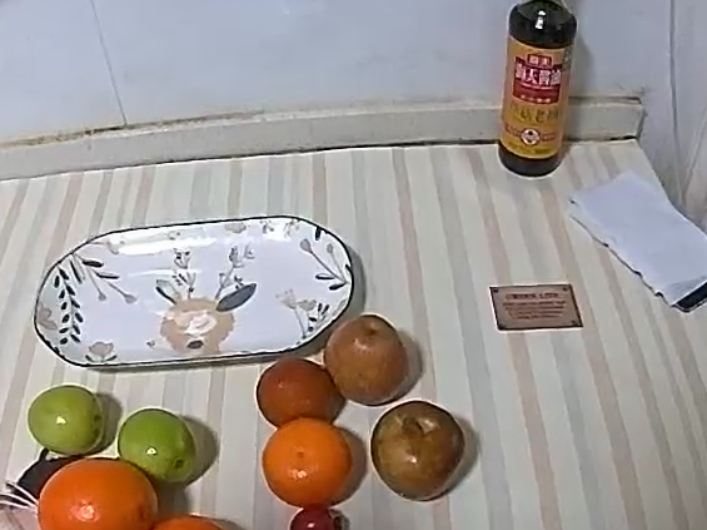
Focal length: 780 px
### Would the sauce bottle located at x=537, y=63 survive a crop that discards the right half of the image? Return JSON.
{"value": "no"}

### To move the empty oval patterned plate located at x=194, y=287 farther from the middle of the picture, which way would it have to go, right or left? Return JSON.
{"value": "left"}

